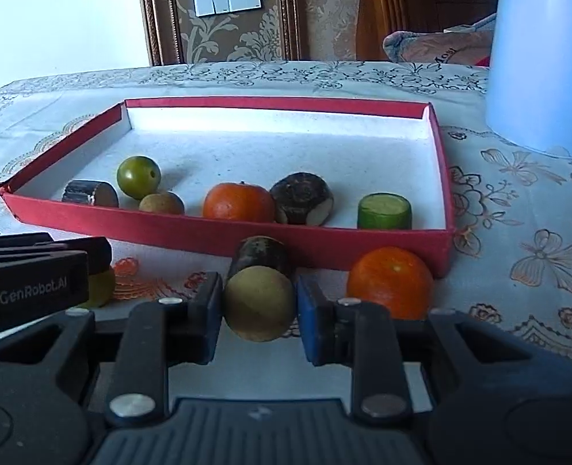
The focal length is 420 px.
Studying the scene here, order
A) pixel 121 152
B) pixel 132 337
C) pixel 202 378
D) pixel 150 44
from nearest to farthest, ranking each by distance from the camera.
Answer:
pixel 132 337, pixel 202 378, pixel 121 152, pixel 150 44

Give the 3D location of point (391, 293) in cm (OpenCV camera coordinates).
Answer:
(4.8, 2.8, 19.0)

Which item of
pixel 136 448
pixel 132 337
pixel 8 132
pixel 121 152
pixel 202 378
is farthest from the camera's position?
pixel 8 132

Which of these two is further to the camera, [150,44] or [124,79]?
[150,44]

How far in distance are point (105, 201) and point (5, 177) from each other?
185 millimetres

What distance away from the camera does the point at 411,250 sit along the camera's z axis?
22.0 centimetres

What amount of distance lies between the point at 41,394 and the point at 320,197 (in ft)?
0.729

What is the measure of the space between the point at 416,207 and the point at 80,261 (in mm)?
219

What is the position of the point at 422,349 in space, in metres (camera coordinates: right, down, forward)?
(0.030, 0.026, 0.089)

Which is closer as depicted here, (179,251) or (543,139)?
(179,251)

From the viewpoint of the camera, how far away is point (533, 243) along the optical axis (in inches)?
9.70

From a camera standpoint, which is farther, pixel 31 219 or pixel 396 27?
pixel 396 27

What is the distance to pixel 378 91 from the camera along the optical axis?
493 mm

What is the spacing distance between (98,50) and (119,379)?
1.030 meters

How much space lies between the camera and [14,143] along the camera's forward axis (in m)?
0.446

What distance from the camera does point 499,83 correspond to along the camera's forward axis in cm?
36.7

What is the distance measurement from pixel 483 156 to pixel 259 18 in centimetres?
85.5

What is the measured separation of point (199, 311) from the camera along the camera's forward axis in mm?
105

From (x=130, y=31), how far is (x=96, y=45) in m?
0.091

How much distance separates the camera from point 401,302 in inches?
7.42

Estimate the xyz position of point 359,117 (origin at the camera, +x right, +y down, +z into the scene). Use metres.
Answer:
(0.068, -0.103, 0.374)

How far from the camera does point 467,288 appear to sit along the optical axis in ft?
0.733

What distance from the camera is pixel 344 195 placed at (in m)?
0.304
